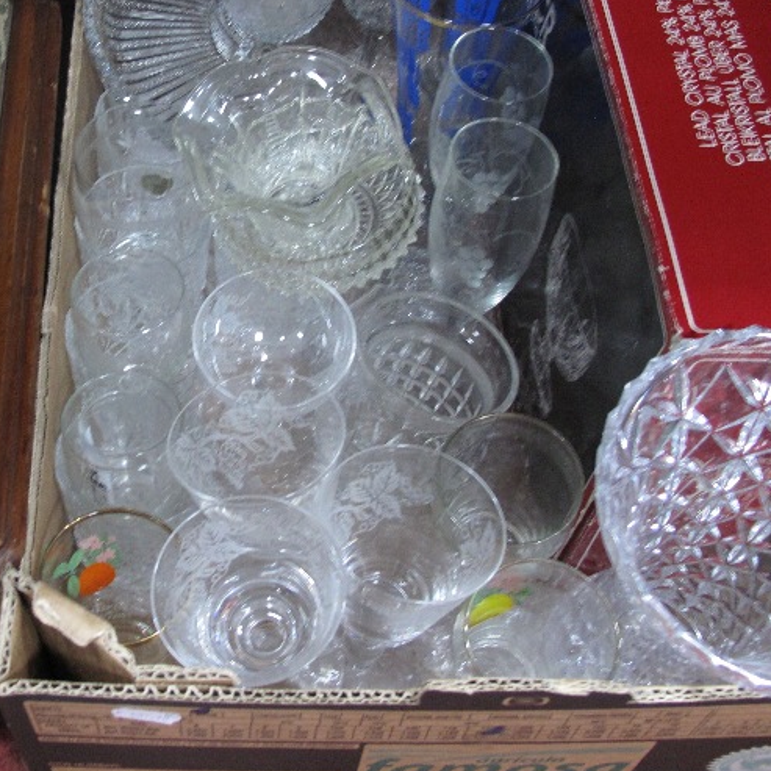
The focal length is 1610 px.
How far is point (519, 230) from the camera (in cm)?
68.5
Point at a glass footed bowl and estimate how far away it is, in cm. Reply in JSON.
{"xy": [302, 166], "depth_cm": 74.4}
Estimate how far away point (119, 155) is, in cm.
75.7
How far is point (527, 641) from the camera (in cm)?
68.3
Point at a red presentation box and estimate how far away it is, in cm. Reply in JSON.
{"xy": [687, 155], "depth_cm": 63.7}
